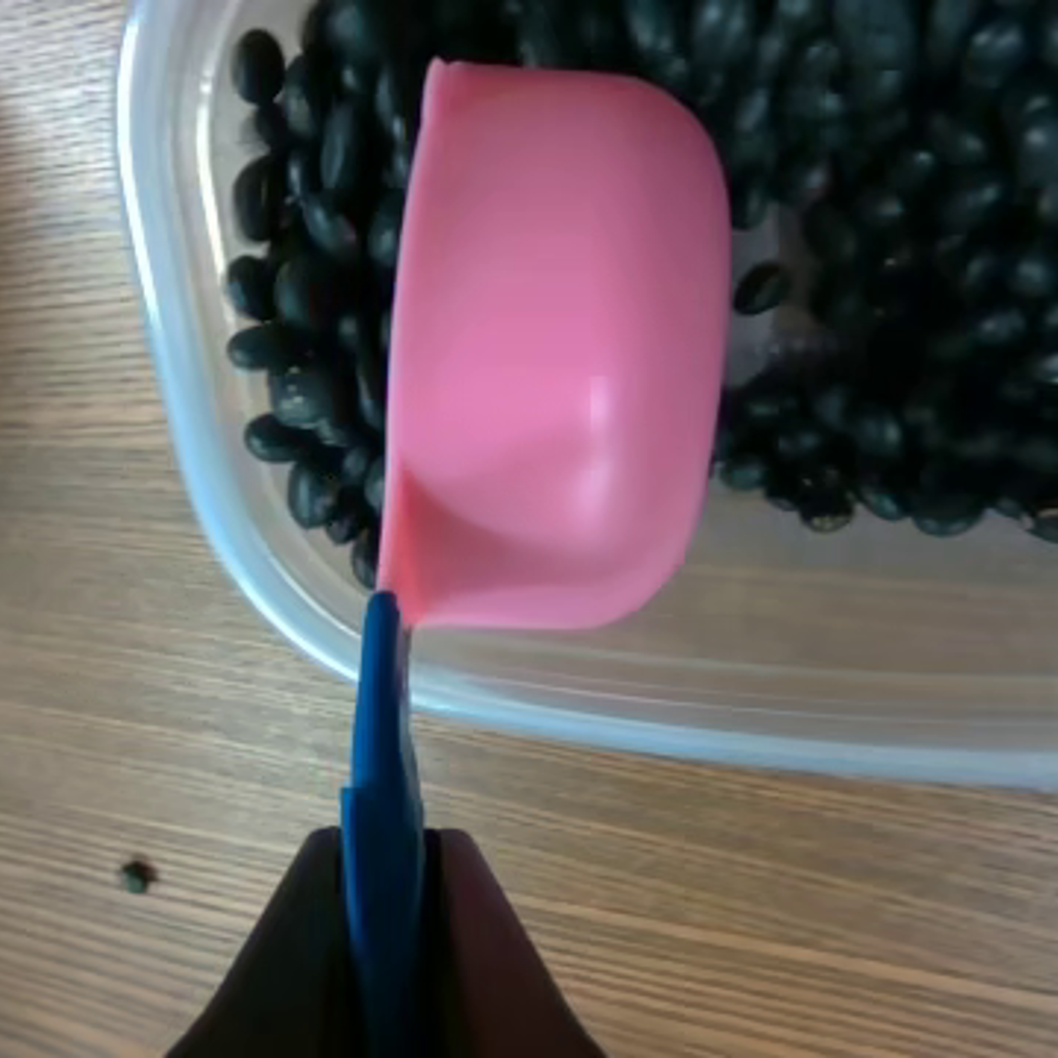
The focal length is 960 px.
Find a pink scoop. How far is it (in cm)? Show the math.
Location: (562, 280)
Endpoints: (391, 341), (720, 365)
Size in pixels = √((720 - 391)² + (365 - 341)²) = 330 px
Real size ≈ 4.1 cm
Distance from the camera = focal length × real size / size in pixels = 960 × 4.1 / 330 = 11.9 cm
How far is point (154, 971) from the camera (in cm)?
31.8
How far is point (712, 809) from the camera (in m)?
0.209
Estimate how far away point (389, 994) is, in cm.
6.9
